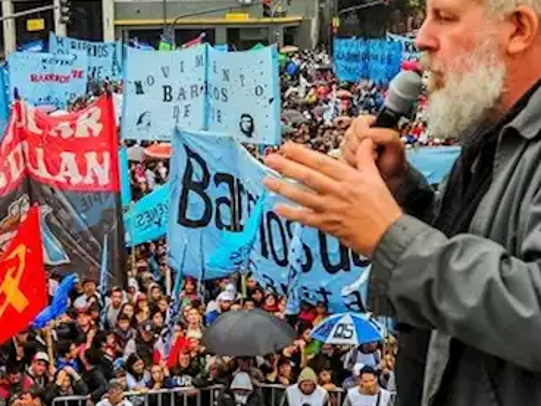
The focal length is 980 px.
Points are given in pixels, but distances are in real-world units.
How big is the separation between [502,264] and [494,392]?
1.13 ft

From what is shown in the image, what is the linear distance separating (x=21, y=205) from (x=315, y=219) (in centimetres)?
1351

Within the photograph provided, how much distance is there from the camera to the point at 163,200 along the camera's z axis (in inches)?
615

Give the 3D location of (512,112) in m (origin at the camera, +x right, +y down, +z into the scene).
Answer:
(0.47, -0.17, 1.99)

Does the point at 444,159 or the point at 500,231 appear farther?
the point at 444,159

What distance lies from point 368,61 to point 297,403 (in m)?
33.2

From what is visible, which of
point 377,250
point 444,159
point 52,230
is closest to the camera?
point 377,250

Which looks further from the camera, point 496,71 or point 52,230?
point 52,230

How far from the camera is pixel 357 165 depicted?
2034mm

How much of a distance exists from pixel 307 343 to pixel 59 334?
368 centimetres

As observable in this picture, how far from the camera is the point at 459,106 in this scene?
2020 mm

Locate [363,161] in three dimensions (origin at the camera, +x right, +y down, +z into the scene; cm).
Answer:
(18, -8, 199)

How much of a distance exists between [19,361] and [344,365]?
4699mm

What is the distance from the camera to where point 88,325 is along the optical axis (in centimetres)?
1431

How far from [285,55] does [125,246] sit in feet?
144

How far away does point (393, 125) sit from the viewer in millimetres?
2484

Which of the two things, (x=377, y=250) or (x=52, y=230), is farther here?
(x=52, y=230)

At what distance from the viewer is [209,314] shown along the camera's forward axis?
49.0 ft

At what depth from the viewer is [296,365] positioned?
1323 centimetres

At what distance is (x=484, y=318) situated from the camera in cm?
163

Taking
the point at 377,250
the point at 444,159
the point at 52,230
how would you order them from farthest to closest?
the point at 52,230
the point at 444,159
the point at 377,250

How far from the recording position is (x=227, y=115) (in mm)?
20789

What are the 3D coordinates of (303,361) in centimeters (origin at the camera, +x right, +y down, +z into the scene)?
(43, 216, 1340)
